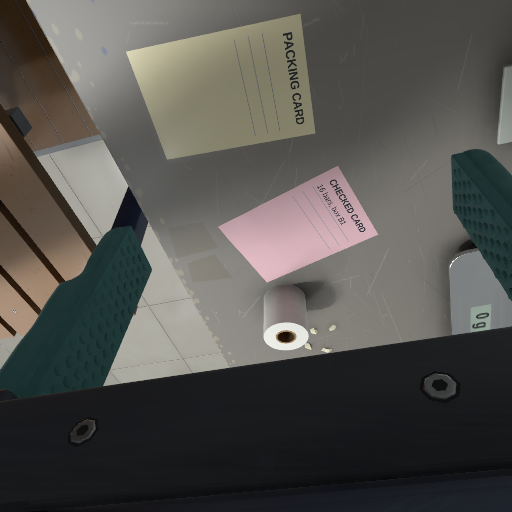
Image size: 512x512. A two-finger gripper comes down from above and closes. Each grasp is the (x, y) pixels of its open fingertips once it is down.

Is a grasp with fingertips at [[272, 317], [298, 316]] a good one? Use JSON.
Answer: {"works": false, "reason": "too_narrow"}

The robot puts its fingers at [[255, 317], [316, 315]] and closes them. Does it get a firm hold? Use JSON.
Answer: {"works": true}

